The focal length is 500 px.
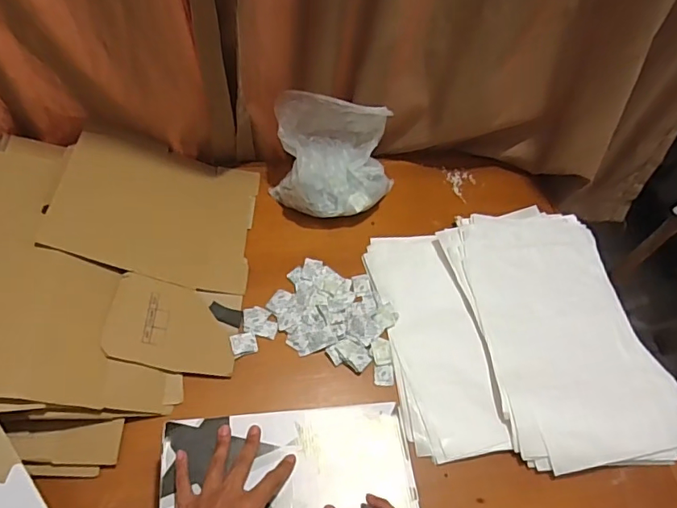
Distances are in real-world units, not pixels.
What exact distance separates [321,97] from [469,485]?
24.31 inches

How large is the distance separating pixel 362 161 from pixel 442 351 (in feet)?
1.157

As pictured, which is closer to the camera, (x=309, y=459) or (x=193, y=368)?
(x=309, y=459)

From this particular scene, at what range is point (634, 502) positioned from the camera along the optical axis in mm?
690

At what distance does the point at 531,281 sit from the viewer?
0.836 m

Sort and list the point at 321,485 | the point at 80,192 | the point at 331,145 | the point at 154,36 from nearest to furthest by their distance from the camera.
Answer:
1. the point at 321,485
2. the point at 154,36
3. the point at 80,192
4. the point at 331,145

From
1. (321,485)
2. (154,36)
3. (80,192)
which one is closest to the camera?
(321,485)

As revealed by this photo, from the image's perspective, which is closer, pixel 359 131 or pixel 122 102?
pixel 122 102

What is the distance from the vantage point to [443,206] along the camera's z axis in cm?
96.0

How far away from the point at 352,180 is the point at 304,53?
0.221m

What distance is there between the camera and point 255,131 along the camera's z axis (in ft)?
3.000

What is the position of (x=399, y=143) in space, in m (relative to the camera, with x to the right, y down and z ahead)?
(0.116, -0.211, 0.972)

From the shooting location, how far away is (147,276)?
755mm

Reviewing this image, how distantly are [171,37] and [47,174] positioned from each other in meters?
0.285

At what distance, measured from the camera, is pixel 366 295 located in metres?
0.818

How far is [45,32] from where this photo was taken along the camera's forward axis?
662 mm

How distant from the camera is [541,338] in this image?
78.5cm

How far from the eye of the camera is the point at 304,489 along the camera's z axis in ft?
1.844

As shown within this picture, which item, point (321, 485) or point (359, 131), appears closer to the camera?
point (321, 485)

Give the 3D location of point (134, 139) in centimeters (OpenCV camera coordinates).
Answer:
(-36.2, -20.4, 87.3)

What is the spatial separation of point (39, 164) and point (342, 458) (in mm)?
627

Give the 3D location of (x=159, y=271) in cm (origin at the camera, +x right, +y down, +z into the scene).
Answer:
(-28.0, 2.7, 76.9)

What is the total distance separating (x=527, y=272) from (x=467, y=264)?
0.096 m
